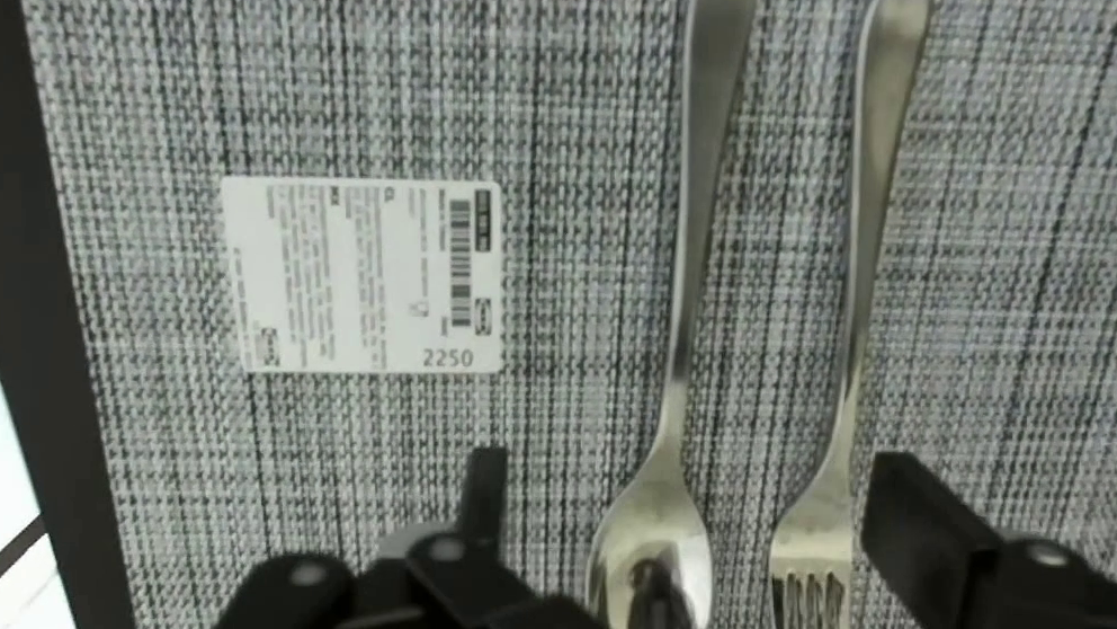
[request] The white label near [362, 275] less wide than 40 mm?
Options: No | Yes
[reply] No
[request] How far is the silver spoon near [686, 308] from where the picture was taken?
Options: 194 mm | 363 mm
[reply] 194 mm
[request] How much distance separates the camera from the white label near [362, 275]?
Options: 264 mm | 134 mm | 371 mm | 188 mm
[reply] 188 mm
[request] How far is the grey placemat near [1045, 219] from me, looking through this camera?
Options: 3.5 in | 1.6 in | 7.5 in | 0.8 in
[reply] 7.5 in
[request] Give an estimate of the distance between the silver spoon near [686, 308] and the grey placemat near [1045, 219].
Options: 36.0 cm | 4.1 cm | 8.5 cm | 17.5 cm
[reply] 8.5 cm
